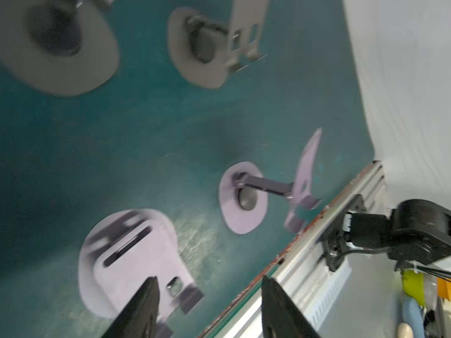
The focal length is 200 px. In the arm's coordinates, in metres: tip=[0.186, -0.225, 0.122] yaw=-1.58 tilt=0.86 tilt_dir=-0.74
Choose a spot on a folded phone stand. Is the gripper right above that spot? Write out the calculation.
Folded phone stand: at (132, 251)
Going straight down, the gripper lands at: (144, 253)
Gap right in the picture ≈ -0.010 m
Gap up in the picture ≈ 0.003 m
Picture right, in the arm's axes = (cos(yaw), sin(yaw)) = (cos(-1.58), sin(-1.58)) = (-0.009, -1.000)
Picture up, in the arm's axes = (-sin(yaw), cos(yaw)) = (1.000, -0.009)
Move = gap right × picture right + gap up × picture up = -0.010 × (-0.009, -1.000) + 0.003 × (1.000, -0.009) = (0.003, 0.010) m
New position = tip + move = (0.186, -0.225) + (0.003, 0.010) = (0.189, -0.215) m
Distance to move = √(0.003² + 0.010²) = 0.010 m
Lined up (within 0.02 m)? 0.010 < 0.02, so yes
